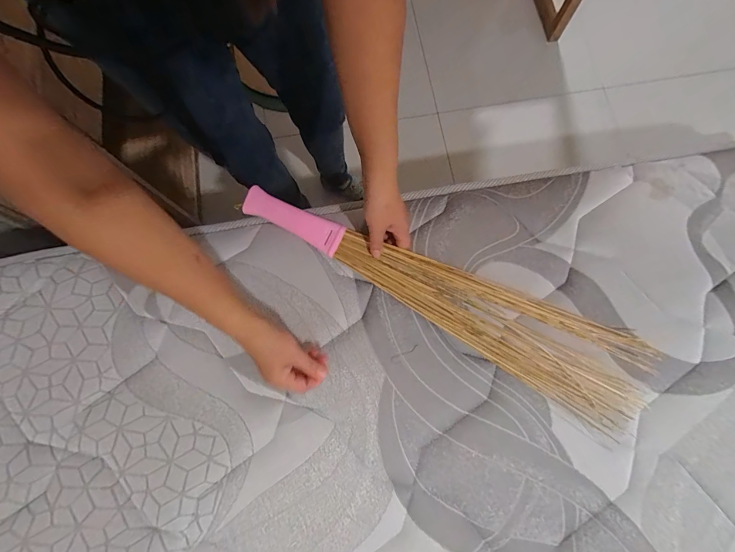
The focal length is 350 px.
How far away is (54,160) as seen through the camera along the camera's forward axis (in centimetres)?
27.3

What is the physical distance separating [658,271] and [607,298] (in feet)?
0.30

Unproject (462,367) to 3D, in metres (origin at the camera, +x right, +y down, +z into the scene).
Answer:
(0.134, 0.129, 0.494)

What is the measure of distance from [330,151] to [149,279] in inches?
24.68

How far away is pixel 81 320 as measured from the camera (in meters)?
0.50

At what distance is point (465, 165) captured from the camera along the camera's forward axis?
1149 mm

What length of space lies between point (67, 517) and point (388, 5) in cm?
70.6

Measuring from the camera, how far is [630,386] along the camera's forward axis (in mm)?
465

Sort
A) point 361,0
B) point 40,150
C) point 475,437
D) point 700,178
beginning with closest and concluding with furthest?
point 40,150 → point 361,0 → point 475,437 → point 700,178

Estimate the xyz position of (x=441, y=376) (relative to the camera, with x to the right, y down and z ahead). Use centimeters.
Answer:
(10.3, 14.1, 49.2)

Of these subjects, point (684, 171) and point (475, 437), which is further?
point (684, 171)

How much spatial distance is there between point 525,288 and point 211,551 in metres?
0.55

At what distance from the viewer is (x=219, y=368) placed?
0.50 m

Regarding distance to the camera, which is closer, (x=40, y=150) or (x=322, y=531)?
(x=40, y=150)

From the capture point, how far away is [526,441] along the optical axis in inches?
18.63

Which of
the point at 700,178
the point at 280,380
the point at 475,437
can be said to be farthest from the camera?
the point at 700,178

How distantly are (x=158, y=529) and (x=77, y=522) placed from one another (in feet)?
0.34

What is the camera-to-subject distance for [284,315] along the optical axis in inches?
19.90

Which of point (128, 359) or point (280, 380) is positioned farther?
point (128, 359)

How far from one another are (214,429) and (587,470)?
503 millimetres

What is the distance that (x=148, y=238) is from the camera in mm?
338

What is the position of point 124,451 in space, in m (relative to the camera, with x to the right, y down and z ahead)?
(-0.326, 0.234, 0.470)

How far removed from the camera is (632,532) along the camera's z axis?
0.45 m
